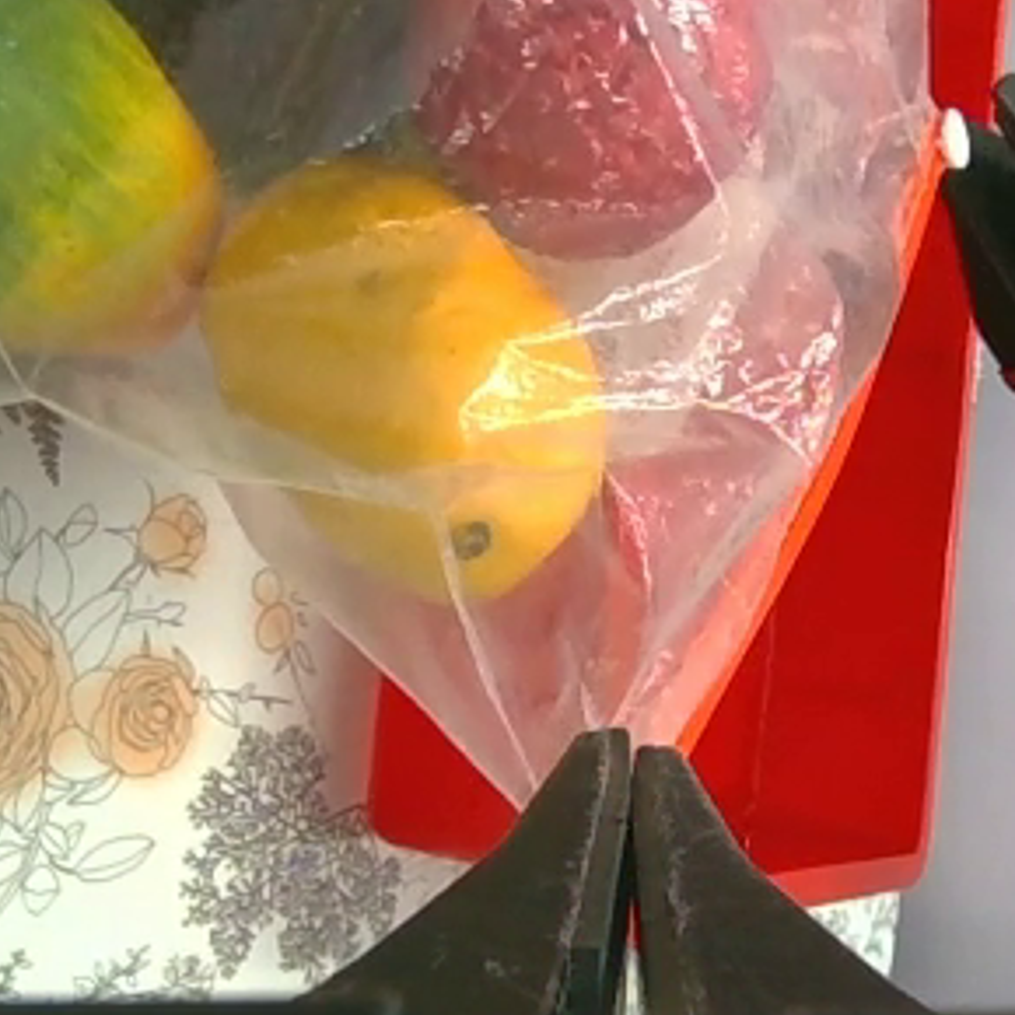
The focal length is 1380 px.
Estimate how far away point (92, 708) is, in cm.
28.2
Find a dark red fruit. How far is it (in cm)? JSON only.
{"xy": [593, 99], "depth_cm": 16.3}
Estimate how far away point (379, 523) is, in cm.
16.0
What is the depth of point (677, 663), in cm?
15.2
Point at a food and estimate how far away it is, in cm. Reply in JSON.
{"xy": [376, 327], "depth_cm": 15.6}
